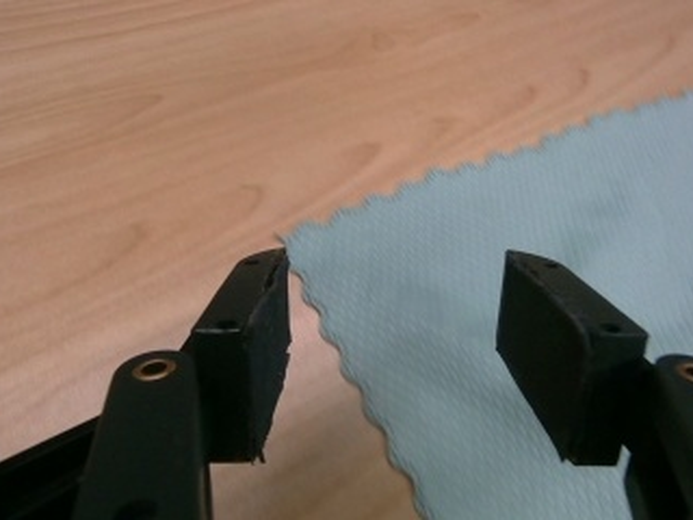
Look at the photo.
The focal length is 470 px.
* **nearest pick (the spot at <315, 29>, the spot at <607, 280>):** The spot at <607, 280>
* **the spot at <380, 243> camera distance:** 6.4 inches
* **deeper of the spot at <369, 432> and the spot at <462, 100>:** The spot at <462, 100>
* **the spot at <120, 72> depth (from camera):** 7.9 inches
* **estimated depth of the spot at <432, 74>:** 8.4 inches
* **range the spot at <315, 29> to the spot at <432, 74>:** 2.4 inches
